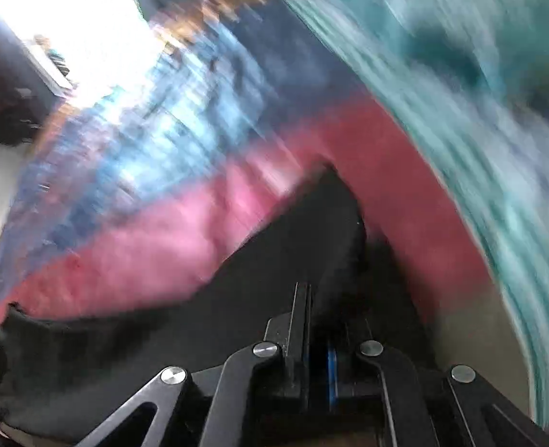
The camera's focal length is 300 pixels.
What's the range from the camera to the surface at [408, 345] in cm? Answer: approximately 16.0 cm
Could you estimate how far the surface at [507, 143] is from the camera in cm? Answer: approximately 21.7 cm
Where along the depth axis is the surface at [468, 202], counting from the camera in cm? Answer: approximately 21.4 cm
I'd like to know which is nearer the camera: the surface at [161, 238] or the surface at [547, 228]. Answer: the surface at [547, 228]
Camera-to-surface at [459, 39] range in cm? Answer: approximately 22.7 cm
